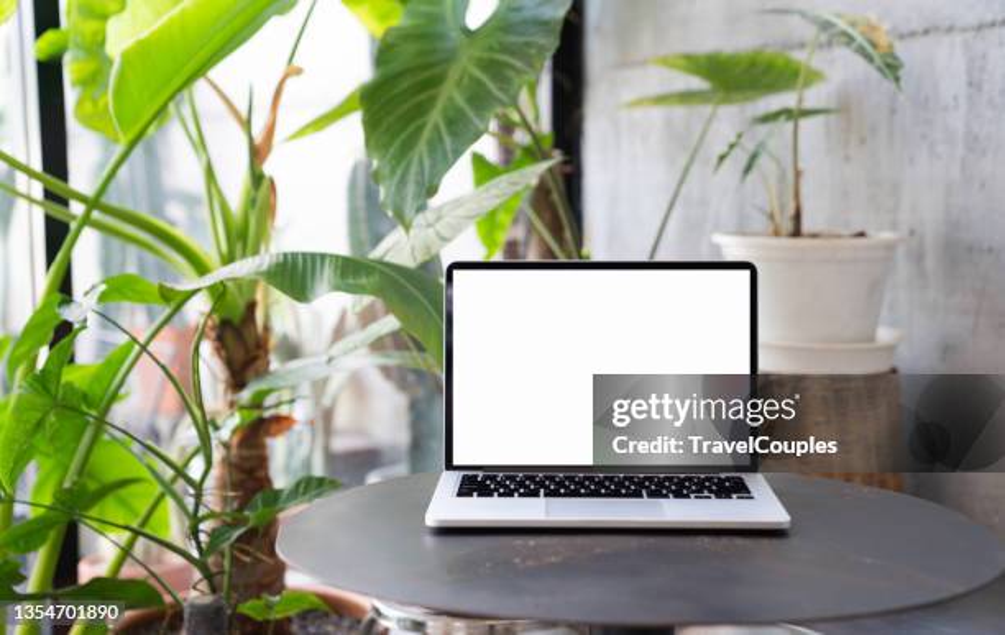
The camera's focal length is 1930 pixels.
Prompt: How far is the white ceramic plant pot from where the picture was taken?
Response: 7.5 ft.

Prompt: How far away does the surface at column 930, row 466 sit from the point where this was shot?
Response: 7.8 ft.

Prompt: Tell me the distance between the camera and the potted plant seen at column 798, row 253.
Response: 7.4 ft.

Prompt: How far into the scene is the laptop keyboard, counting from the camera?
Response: 6.0 ft.

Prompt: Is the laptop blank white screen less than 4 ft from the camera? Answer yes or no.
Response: No.

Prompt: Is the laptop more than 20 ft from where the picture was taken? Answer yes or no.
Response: No.

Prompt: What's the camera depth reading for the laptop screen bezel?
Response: 6.3 ft.

